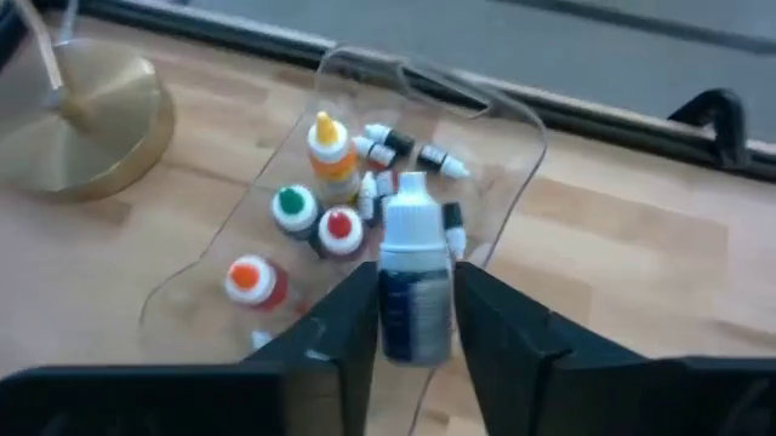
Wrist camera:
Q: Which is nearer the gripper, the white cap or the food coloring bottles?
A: the white cap
